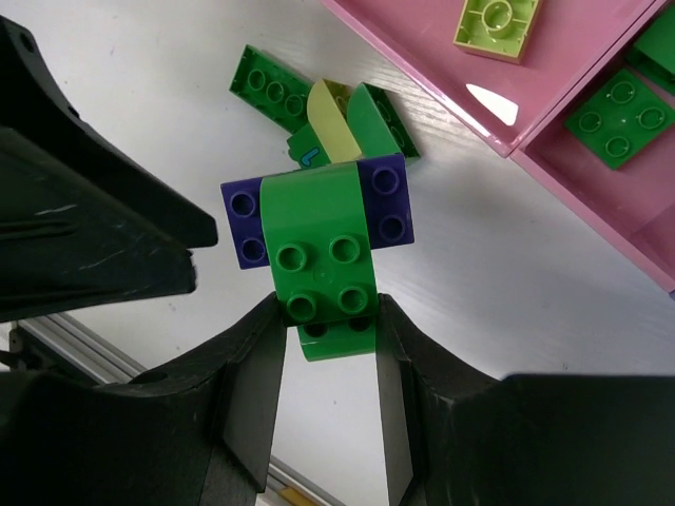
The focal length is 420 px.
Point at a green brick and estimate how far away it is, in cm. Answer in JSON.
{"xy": [624, 116], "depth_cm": 17.8}
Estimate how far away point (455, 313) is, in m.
0.26
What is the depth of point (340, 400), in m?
0.31
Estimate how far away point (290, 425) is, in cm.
33.6
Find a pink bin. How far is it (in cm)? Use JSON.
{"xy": [517, 105], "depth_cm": 21.2}
